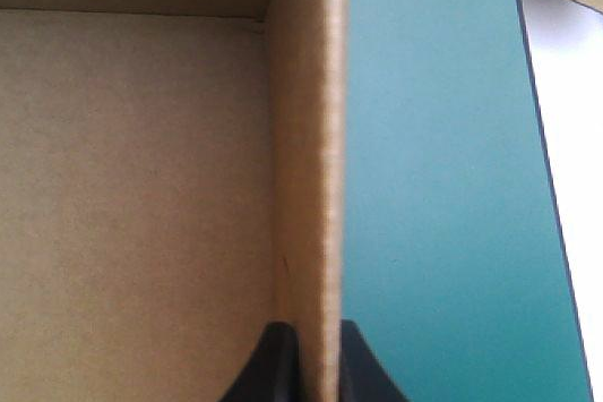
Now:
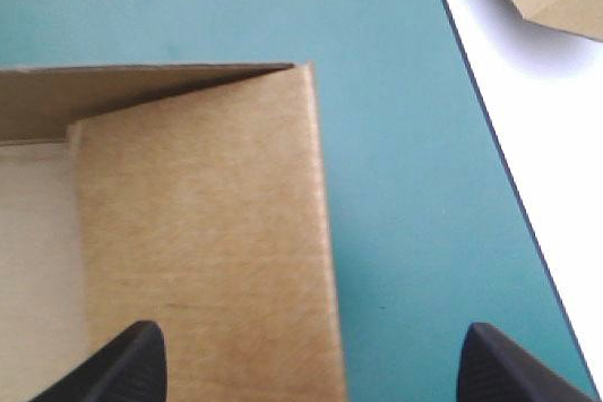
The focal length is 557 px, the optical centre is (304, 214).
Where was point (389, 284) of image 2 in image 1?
[406, 235]
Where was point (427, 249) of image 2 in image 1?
[448, 203]
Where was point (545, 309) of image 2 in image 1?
[549, 276]
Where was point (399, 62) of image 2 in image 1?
out of view
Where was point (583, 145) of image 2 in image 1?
[565, 120]
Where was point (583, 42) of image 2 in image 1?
[580, 16]
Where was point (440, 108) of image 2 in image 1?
[486, 55]
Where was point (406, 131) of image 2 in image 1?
[448, 75]
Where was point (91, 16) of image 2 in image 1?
out of view
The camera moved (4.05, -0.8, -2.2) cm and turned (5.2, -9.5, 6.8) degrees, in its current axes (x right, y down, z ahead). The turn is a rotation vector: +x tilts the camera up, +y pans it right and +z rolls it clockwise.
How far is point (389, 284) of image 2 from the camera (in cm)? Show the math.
Match in image 1: (406, 235)
Lens distortion: small
Corrected for the turn = (406, 235) rotated by (-5.2, 9.5, -6.8) degrees = (511, 269)
Disparity in x = 511 − 389 = 122 px
Pixels from centre = 511 − 304 = 207 px
Depth = (focal length × move right − pixels from centre × move ahead) / disparity = (557 × 4.05 − 207 × (-2.2)) / 122 = (2255.85 − (-455.4)) / 122 = 2711.25 / 122 = 22.2 cm
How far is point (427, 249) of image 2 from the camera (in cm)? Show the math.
Match in image 1: (448, 203)
Lens distortion: small
Corrected for the turn = (448, 203) rotated by (-5.2, 9.5, -6.8) degrees = (553, 231)
Disparity in x = 553 − 427 = 126 px
Pixels from centre = 553 − 304 = 249 px
Depth = (focal length × move right − pixels from centre × move ahead) / disparity = (557 × 4.05 − 249 × (-2.2)) / 126 = (2255.85 − (-547.8)) / 126 = 2803.65 / 126 = 22.3 cm
